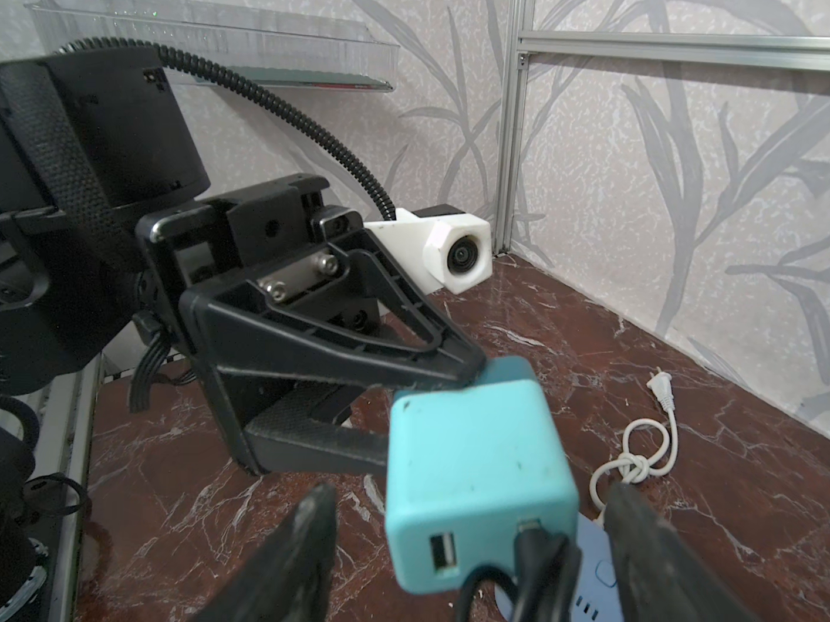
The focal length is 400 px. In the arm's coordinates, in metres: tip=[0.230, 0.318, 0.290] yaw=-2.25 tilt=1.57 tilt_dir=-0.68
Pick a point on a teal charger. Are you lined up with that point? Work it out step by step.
Teal charger: at (478, 472)
Where the gripper would land if lowered straight down: (461, 501)
Offset right in the picture ~ 0.003 m
Offset up in the picture ~ -0.004 m
Picture right, in the arm's axes = (cos(yaw), sin(yaw)) = (cos(-2.25), sin(-2.25)) = (-0.628, -0.778)
Picture up, in the arm's axes = (-sin(yaw), cos(yaw)) = (0.778, -0.628)
Move = offset right * picture right + offset up * picture up = 0.003 * (-0.628, -0.778) + (-0.004) * (0.778, -0.628) = (-0.005, 0.000) m
New position = tip + move = (0.230, 0.318) + (-0.005, 0.000) = (0.225, 0.318) m
Distance to move = sqrt((-0.005)**2 + 0.000**2) = 0.005 m
Lined up (within 0.02 m)? 0.005 < 0.02, so yes
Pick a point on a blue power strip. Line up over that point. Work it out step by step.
Blue power strip: at (600, 602)
Where the gripper would land if lowered straight down: (461, 501)
Offset right in the picture ~ 0.114 m
Offset up in the picture ~ 0.101 m, after correcting for the viewing angle (in raw pixels, the point is below the landing spot)
Picture right, in the arm's axes = (cos(yaw), sin(yaw)) = (cos(-2.25), sin(-2.25)) = (-0.628, -0.778)
Picture up, in the arm's axes = (-sin(yaw), cos(yaw)) = (0.778, -0.628)
Move = offset right * picture right + offset up * picture up = 0.114 * (-0.628, -0.778) + 0.101 * (0.778, -0.628) = (0.007, -0.152) m
New position = tip + move = (0.230, 0.318) + (0.007, -0.152) = (0.237, 0.166) m
Distance to move = sqrt(0.007**2 + (-0.152)**2) = 0.152 m
Lined up to begin with (within 0.02 m)? 0.152 >= 0.02, so no
